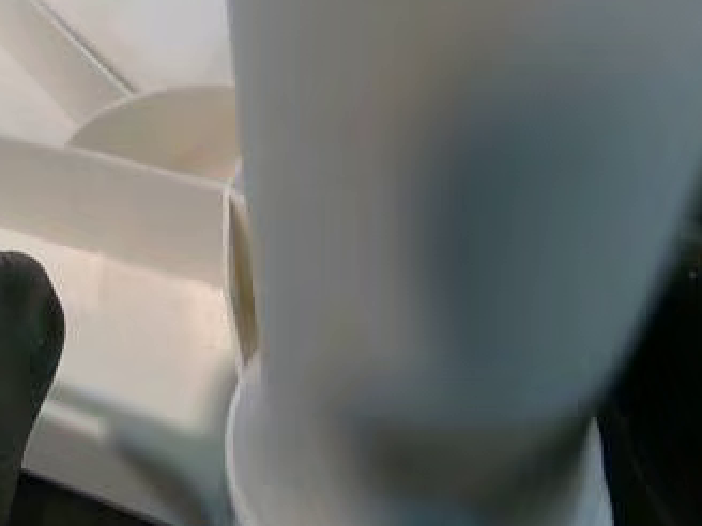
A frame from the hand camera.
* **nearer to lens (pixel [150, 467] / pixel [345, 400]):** Pixel [345, 400].
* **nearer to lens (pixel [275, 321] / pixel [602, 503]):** Pixel [275, 321].
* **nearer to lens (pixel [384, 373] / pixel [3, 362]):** Pixel [384, 373].
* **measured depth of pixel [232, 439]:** 76 millimetres.
